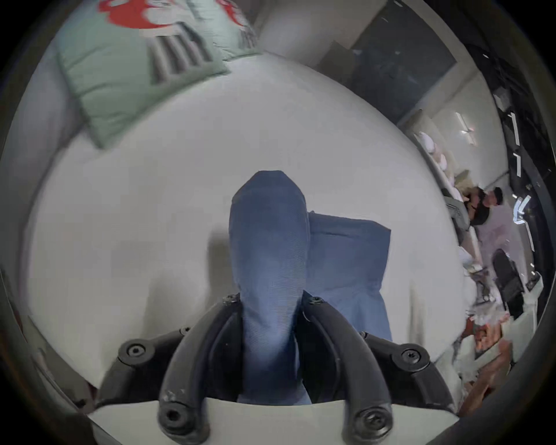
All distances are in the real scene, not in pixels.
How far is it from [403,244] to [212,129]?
461mm

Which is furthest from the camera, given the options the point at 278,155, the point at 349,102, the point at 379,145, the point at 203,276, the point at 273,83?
the point at 349,102

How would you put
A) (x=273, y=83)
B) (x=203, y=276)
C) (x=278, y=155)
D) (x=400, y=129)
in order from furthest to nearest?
(x=400, y=129) > (x=273, y=83) > (x=278, y=155) > (x=203, y=276)

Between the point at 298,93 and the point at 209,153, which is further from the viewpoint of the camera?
the point at 298,93

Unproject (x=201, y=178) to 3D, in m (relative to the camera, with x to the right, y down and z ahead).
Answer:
(-0.103, -0.059, 0.200)

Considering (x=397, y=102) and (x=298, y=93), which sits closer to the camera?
(x=298, y=93)

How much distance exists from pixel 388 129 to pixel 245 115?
95.4 cm

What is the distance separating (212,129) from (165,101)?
15.3 cm

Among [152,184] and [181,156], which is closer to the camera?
[152,184]

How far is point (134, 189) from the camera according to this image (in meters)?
0.16

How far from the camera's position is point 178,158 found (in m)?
0.20

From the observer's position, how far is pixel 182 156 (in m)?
0.20

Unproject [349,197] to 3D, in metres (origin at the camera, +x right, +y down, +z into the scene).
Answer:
(0.133, -0.046, 0.291)

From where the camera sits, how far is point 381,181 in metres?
0.38

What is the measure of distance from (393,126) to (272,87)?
106.6 cm

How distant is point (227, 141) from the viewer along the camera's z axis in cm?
24.0

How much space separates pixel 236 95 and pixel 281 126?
15.3 centimetres

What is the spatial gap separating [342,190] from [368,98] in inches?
114.36

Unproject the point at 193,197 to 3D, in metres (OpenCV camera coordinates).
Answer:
(-0.107, -0.031, 0.187)

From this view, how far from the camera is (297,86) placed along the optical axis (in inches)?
19.01

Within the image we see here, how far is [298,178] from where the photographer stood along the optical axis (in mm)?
261

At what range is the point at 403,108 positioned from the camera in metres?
1.84

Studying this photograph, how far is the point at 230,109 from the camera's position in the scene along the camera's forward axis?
0.28 metres
